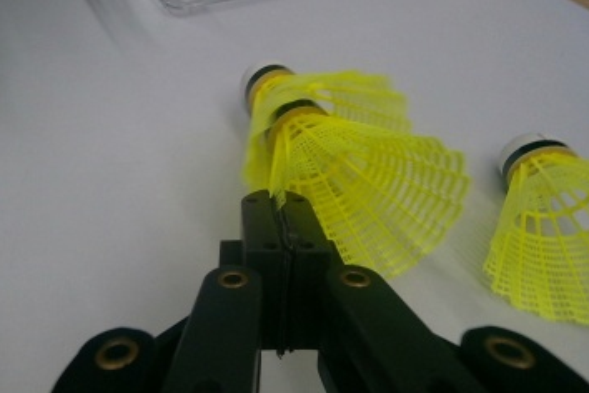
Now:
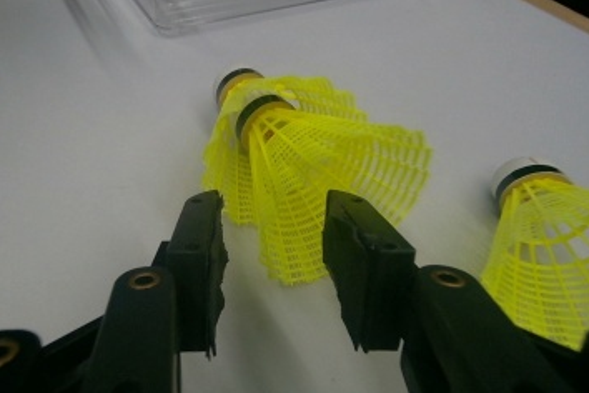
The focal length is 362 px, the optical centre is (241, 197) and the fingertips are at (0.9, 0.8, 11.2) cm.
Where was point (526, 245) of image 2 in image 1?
[532, 218]
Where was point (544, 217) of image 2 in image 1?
[550, 190]
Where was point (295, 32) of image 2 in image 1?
[306, 12]
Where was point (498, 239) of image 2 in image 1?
[505, 212]
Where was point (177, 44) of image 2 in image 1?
[188, 23]
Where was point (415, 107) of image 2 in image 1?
[422, 84]
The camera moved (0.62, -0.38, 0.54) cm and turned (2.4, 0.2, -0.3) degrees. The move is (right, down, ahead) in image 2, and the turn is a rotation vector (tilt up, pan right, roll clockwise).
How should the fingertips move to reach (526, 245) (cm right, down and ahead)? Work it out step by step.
In image 1: (532, 218)
Lens distortion: small
Corrected for the turn = (532, 218) rotated by (-2.4, -0.2, 0.3) degrees = (531, 235)
Shift in y = 235 - 245 = -10 px
Pixels from centre = 235 - 197 = 38 px
Depth = (focal length * move down - pixels from centre * move ahead) / shift = (362 * (-0.38) - 38 * 0.54) / (-10) = (-137.56 - 20.52) / (-10) = -158.08 / (-10) = 15.8 cm
Right of the camera: about 12.6 cm
Down from the camera: about 2.1 cm
Offset = (right, down, depth) - fingertips = (12.6, 2.1, 15.8) - (0.9, 0.8, 11.2) = (11.7, 1.3, 4.6) cm
Between the fingers? no
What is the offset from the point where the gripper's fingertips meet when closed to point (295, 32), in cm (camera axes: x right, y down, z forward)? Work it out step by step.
In image 1: (306, 12)
Lens distortion: small
Corrected for the turn = (306, 12) rotated by (-2.4, -0.2, 0.3) degrees = (304, 31)
Shift in x = 304 - 295 = 9 px, too small to triangulate
Depth: about 24.5 cm
Right of the camera = (x - centre x) * depth / focal length = (295 - 241) * 24.5 / 362 = 3.7 cm
Down from the camera = (y - centre y) * depth / focal length = (32 - 197) * 24.5 / 362 = -11.2 cm
Offset = (right, down, depth) - fingertips = (3.7, -11.2, 24.5) - (0.9, 0.8, 11.2) = (2.8, -12.0, 13.3) cm
Between the fingers? no
